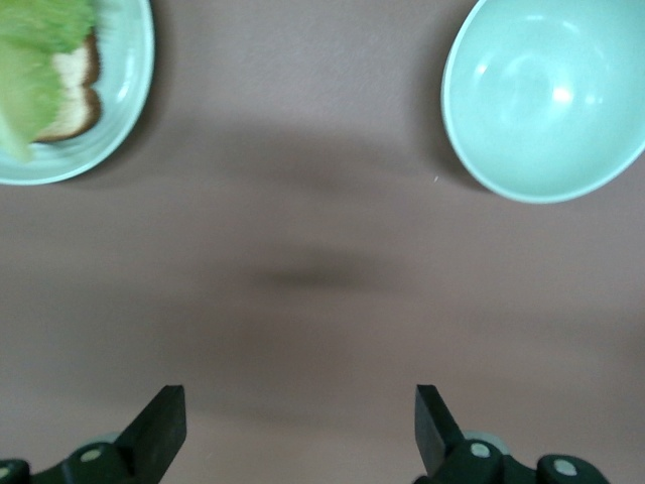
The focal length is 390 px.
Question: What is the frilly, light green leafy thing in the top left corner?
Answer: It looks like a leaf of lettuce.

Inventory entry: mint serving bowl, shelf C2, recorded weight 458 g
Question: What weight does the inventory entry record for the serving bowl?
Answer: The recorded weight is 458 g.

Question: If you measured straight from the spot at (x=285, y=364) to the spot at (x=99, y=159) with a ruler, what would you get?
Answer: Roughly 21.5cm.

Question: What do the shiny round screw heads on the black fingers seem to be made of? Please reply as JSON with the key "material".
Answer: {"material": "metal"}

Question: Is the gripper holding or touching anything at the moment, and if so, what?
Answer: Nothing, it's empty

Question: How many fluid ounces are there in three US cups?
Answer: Three US cups make 24 US fluid ounces.

